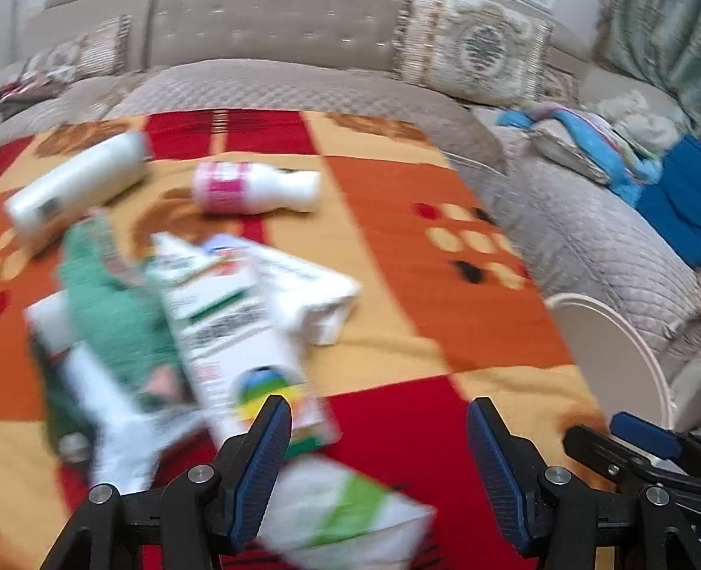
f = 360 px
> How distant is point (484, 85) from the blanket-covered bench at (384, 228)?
Around 1391 millimetres.
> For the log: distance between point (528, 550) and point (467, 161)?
Around 1247 millimetres.
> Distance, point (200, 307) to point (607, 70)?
Around 2332 millimetres.
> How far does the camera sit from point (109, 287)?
Around 163 millimetres.
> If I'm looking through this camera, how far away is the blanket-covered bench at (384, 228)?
Around 352 millimetres.
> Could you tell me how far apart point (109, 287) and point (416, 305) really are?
Around 218 millimetres.
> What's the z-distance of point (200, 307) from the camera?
Around 171 millimetres.
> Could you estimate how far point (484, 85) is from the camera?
Around 1336 millimetres.
